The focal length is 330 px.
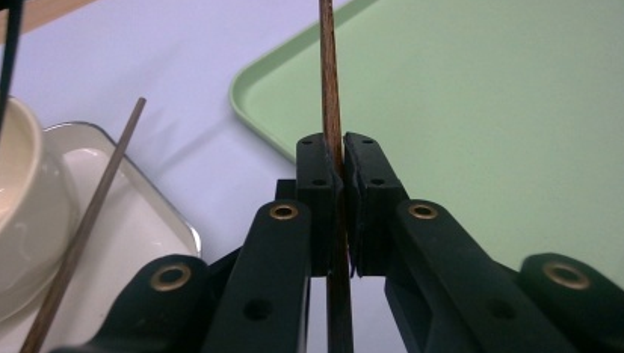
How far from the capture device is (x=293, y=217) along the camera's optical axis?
0.246ft

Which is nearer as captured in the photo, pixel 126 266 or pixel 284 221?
pixel 284 221

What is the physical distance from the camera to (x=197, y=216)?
193 millimetres

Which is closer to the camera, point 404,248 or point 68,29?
point 404,248

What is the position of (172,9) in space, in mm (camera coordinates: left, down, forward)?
(132, -158, 310)

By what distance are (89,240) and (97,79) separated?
0.143 m

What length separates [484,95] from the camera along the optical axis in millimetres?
240

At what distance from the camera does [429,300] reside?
6.1 centimetres

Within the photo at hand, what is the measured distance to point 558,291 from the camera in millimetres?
56

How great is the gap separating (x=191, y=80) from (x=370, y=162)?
0.685 ft

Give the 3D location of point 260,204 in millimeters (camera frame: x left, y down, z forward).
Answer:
(31, 17, 196)

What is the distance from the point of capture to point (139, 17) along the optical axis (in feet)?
0.999

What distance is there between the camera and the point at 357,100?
0.786 feet

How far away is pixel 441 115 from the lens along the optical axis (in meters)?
0.230

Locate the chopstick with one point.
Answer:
(330, 86)

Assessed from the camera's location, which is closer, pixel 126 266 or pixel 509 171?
pixel 126 266

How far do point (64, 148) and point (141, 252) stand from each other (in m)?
0.100

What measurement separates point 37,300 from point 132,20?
249 mm
